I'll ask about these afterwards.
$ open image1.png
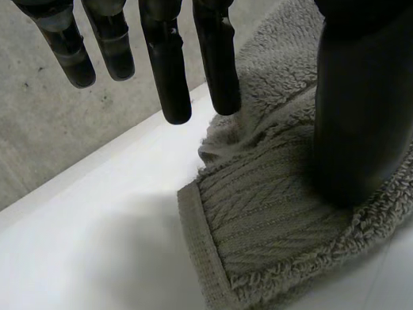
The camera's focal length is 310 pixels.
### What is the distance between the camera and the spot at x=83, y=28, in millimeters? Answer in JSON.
{"answer_mm": 593}

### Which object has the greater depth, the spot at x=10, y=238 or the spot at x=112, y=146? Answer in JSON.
{"answer": "spot at x=112, y=146"}

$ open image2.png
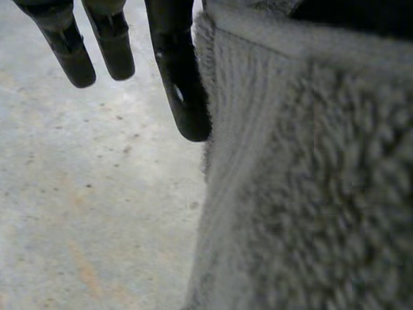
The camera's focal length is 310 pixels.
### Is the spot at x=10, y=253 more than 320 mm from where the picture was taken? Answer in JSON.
{"answer": true}

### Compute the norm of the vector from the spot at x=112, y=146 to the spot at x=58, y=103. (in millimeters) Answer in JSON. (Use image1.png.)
{"answer_mm": 120}

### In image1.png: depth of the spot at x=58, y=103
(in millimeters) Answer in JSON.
{"answer_mm": 556}

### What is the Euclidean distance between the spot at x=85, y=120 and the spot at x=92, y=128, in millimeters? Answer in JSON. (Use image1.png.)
{"answer_mm": 20}

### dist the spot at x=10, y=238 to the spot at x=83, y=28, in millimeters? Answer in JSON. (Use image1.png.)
{"answer_mm": 400}

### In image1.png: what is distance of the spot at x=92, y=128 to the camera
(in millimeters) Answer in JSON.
{"answer_mm": 595}

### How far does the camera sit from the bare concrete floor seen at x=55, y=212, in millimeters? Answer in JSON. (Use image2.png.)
{"answer_mm": 558}

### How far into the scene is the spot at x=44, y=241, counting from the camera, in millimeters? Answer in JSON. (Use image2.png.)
{"answer_mm": 532}

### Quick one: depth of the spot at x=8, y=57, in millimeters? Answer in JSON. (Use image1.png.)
{"answer_mm": 511}

